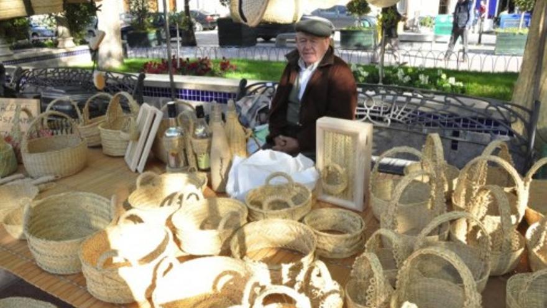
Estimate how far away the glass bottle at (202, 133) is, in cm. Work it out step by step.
Opposite edges: (201, 104), (201, 170)
Physical size: about 31.9 cm
Size in pixels = 170 - 104 = 66 px
Focal length: about 430 px
Distance from the camera = focal length * physical size / size in pixels = 430 * 31.9 / 66 = 207.8 cm
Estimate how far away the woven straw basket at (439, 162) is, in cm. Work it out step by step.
Opposite edges: (404, 168), (450, 196)
Physical size: about 22.2 cm
Size in pixels = sqrt((450 - 404)^2 + (196 - 168)^2) = 54 px
Distance from the camera = focal length * physical size / size in pixels = 430 * 22.2 / 54 = 176.8 cm
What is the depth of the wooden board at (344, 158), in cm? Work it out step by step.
Opposite edges: (345, 119), (339, 206)
Physical size: about 36.5 cm
Size in pixels = sqrt((345 - 339)^2 + (206 - 119)^2) = 87 px
Distance from the camera = focal length * physical size / size in pixels = 430 * 36.5 / 87 = 180.4 cm
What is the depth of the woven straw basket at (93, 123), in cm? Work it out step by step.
Opposite edges: (102, 92), (89, 147)
Physical size: about 35.8 cm
Size in pixels = sqrt((102 - 89)^2 + (147 - 92)^2) = 57 px
Distance from the camera = focal length * physical size / size in pixels = 430 * 35.8 / 57 = 270.1 cm
